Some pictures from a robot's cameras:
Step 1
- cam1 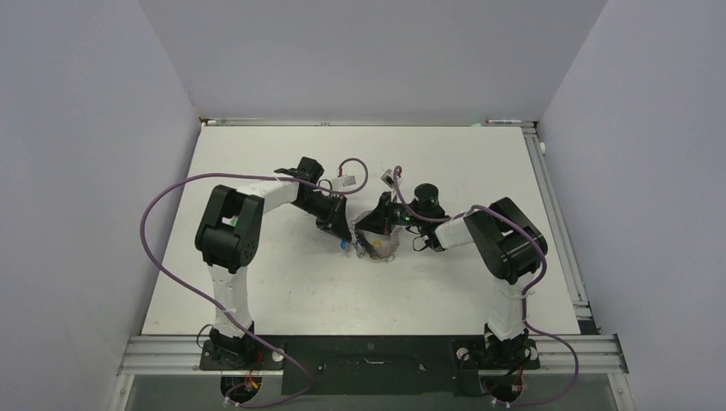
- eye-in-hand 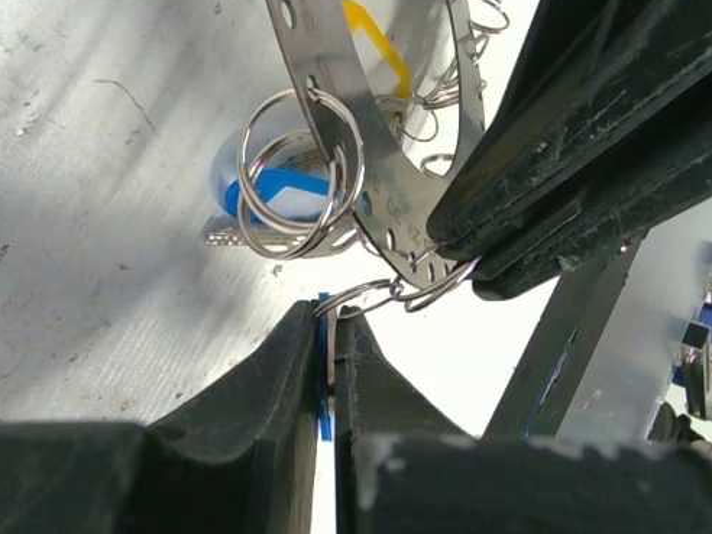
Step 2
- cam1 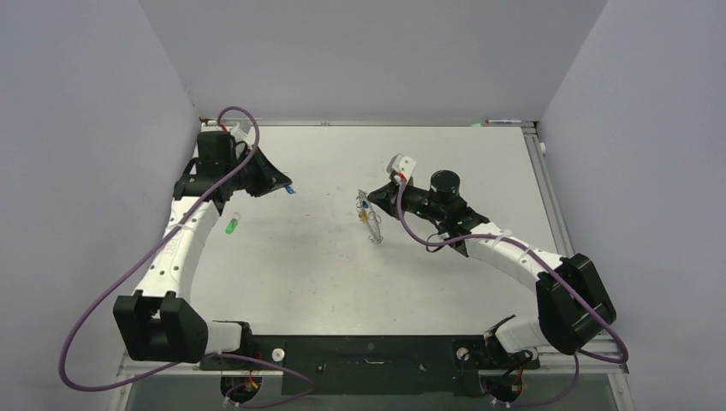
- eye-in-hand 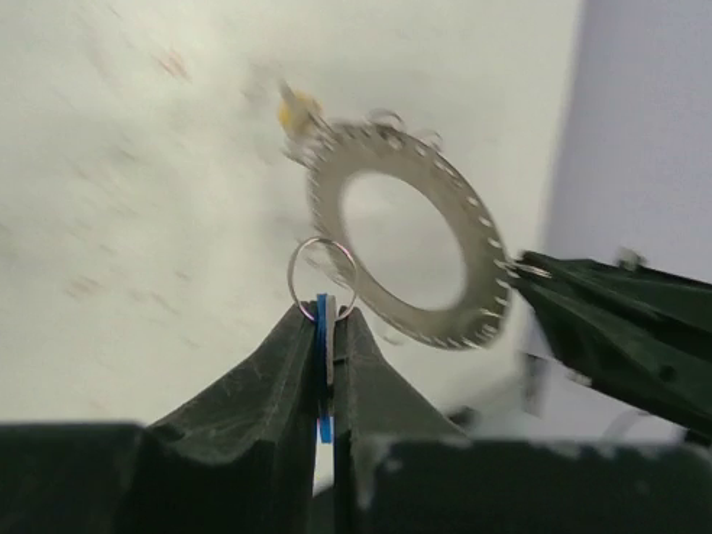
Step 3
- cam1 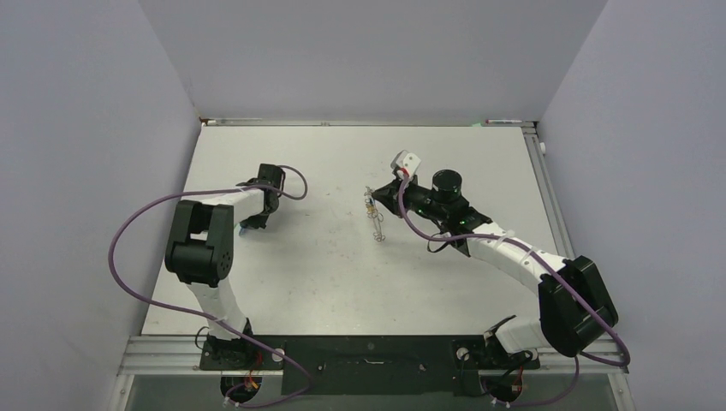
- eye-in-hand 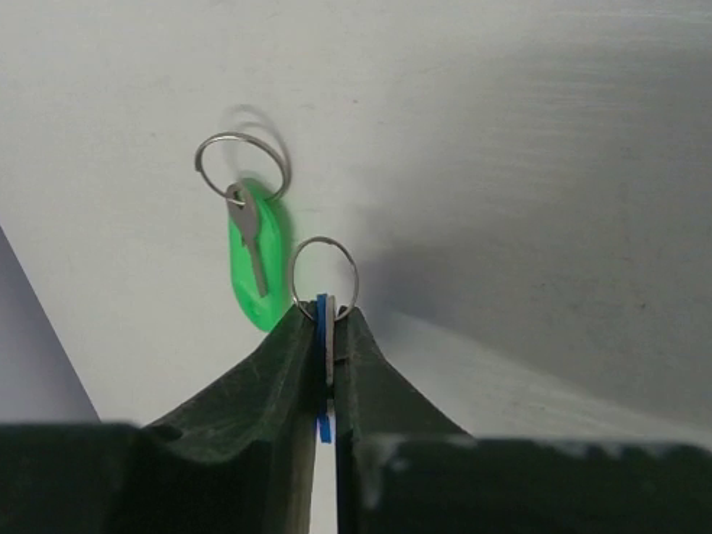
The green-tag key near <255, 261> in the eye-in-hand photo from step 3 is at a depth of 17 cm.
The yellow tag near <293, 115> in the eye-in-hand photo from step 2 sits 43 cm from the camera.
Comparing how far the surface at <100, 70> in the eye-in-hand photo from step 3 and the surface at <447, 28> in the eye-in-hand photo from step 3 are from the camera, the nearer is the surface at <447, 28> in the eye-in-hand photo from step 3.
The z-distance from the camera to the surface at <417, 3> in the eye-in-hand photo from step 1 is 20 cm.
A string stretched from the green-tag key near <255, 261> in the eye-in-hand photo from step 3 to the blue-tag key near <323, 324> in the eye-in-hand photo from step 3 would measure 5 cm.
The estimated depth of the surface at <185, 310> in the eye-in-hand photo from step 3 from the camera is 22 cm.
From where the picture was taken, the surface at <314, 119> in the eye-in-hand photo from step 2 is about 45 cm away.
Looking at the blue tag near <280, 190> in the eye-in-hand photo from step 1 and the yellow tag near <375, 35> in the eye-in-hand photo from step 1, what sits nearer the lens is the blue tag.
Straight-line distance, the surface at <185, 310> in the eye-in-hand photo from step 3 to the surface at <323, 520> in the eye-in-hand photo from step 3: 18 cm.
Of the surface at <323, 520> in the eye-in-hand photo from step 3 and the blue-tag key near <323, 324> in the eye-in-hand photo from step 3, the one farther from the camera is the blue-tag key near <323, 324> in the eye-in-hand photo from step 3.
